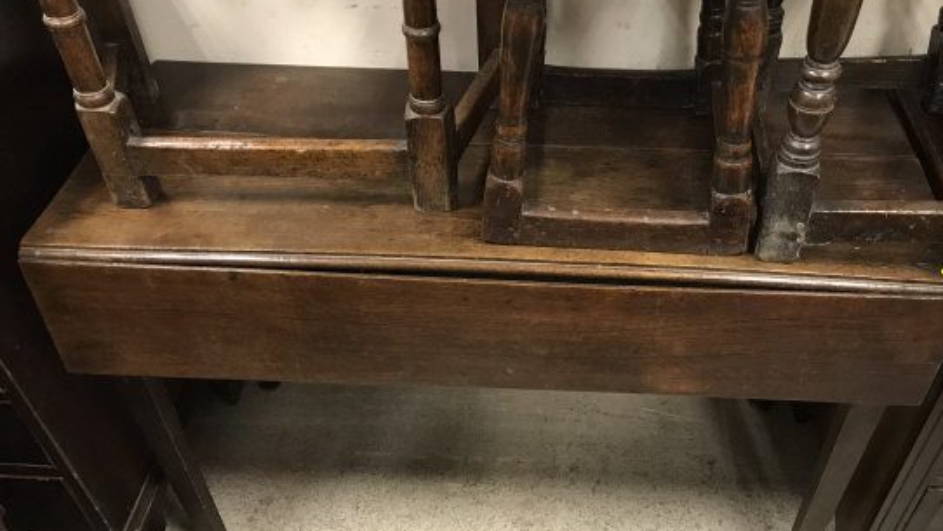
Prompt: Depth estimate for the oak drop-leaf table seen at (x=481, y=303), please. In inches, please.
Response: 62.5

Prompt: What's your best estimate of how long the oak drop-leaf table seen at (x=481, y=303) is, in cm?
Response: 104.0

